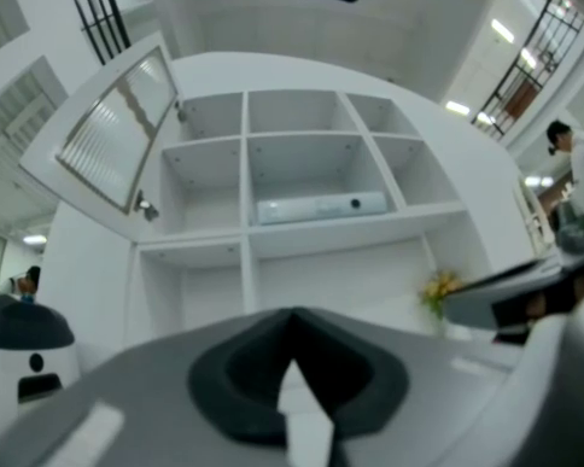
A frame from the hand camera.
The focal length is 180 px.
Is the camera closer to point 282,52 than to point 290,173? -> Nope.
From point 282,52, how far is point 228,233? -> Around 466.5 cm.
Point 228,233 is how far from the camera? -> Around 37.9 cm.
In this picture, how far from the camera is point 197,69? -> Around 122.0 cm.
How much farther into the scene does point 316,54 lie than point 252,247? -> Around 254.1 cm.
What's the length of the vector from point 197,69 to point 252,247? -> Around 194.1 cm.
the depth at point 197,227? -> Around 62.9 cm.
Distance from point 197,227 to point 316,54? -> Around 472.6 cm.
